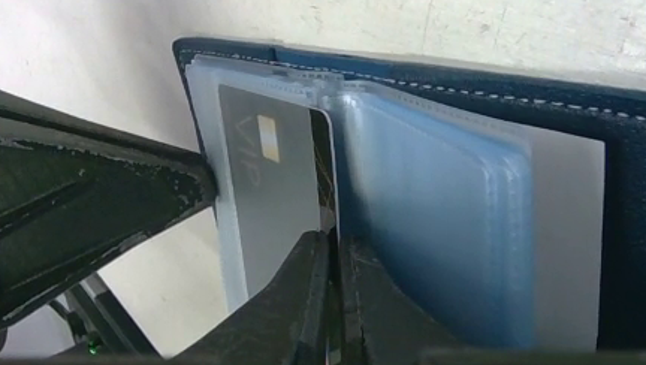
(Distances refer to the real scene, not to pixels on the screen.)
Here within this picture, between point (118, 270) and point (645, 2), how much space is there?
0.371 metres

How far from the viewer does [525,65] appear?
0.341 feet

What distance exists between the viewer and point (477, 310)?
4.72 inches

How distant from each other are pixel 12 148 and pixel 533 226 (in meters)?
0.139

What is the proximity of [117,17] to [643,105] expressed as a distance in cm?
21.0

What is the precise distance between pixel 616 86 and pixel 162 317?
30.8 centimetres

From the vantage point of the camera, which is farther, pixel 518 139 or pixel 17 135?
pixel 17 135

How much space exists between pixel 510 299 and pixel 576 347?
0.046 feet

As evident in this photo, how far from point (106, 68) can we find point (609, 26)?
0.238 metres

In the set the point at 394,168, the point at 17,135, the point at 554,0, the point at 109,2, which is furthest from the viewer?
the point at 109,2

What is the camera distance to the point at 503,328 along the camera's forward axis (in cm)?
11.6

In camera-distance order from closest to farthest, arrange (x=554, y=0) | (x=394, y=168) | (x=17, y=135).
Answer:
(x=554, y=0)
(x=394, y=168)
(x=17, y=135)

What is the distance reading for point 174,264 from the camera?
30.4 cm

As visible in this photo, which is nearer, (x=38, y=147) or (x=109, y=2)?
(x=38, y=147)

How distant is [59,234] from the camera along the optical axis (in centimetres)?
19.2

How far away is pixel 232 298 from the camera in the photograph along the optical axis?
0.698 ft

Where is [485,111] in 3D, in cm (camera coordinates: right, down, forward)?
(2.8, -1.2, 11.2)

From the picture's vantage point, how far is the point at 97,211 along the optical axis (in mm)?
193

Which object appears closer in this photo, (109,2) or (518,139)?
(518,139)

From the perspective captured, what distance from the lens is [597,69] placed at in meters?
0.094

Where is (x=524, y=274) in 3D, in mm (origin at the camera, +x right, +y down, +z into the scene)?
(35, 16, 111)

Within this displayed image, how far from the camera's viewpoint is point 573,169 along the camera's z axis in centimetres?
10.0

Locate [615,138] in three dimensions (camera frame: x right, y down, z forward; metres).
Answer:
(0.043, -0.007, 0.094)
